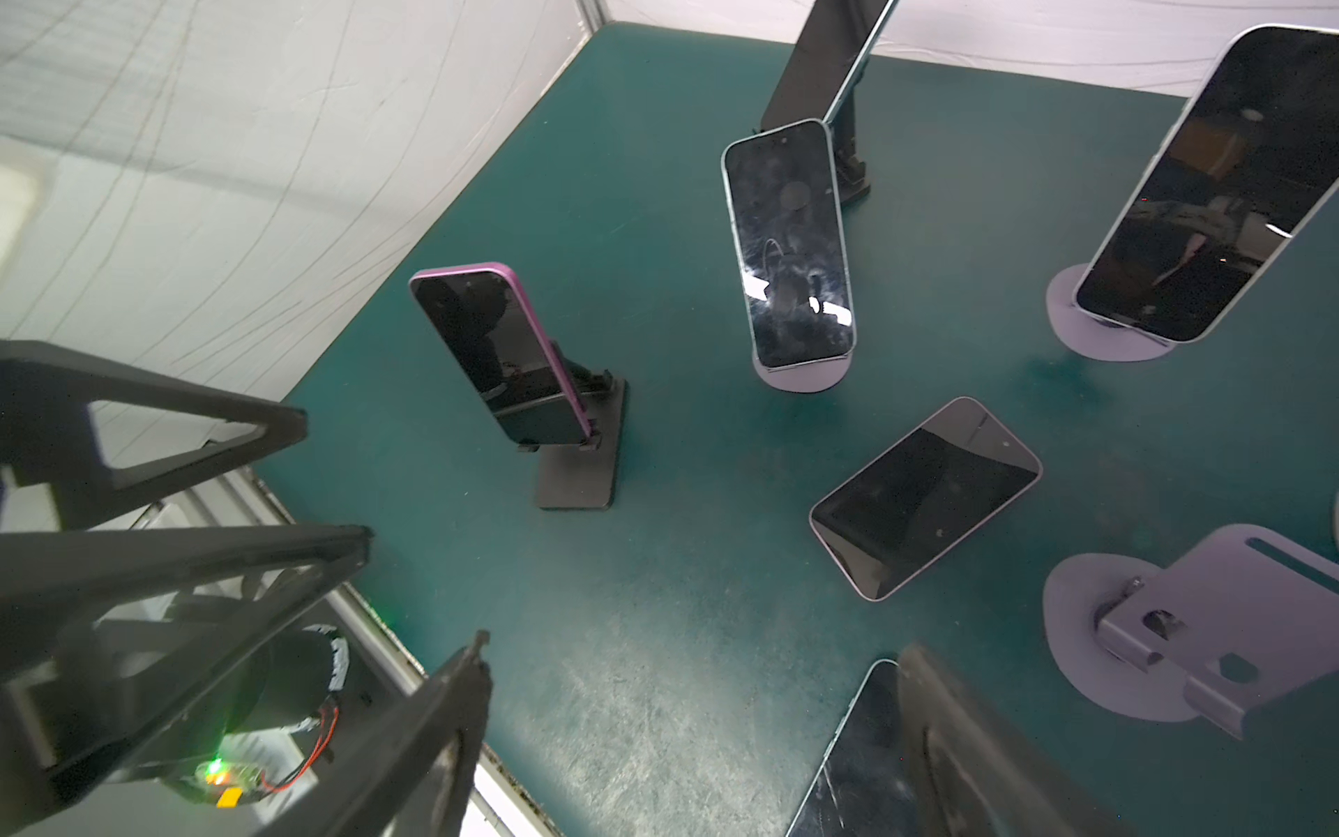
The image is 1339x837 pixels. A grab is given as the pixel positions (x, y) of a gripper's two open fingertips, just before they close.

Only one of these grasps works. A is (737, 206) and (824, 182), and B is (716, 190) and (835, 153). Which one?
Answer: B

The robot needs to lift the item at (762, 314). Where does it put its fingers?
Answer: [[720, 210], [844, 182]]

